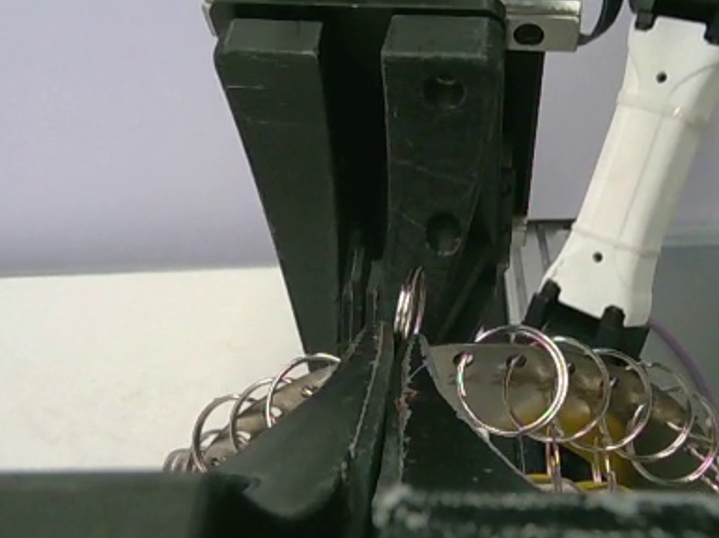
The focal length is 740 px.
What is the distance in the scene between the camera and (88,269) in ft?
2.87

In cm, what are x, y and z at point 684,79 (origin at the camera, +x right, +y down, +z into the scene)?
(19.5, -11.4, 42.5)

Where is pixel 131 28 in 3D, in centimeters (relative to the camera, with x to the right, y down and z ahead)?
(-21.8, -23.1, 72.1)

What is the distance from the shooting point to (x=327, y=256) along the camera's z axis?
0.563ft

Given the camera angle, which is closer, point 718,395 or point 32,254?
point 718,395

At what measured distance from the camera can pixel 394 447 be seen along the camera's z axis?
0.286 feet

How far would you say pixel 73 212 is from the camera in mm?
860

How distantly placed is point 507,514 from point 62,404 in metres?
0.71

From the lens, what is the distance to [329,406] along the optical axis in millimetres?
101

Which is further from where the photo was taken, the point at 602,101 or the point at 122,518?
the point at 602,101

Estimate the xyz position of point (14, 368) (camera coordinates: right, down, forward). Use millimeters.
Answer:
(-329, 95, 726)

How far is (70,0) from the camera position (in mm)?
711

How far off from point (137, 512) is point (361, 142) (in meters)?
0.14

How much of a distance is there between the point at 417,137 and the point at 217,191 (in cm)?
69.6

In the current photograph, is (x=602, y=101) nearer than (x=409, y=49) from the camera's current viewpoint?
No

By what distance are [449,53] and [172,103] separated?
0.67 m

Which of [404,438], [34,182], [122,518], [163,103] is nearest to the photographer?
[122,518]

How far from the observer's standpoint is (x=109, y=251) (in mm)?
888

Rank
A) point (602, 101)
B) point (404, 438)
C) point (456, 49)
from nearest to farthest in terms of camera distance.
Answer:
1. point (404, 438)
2. point (456, 49)
3. point (602, 101)

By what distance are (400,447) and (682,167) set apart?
16.71 inches

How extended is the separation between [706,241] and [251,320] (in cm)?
48.5

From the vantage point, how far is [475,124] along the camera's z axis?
14.6 cm

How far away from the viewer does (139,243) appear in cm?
87.8
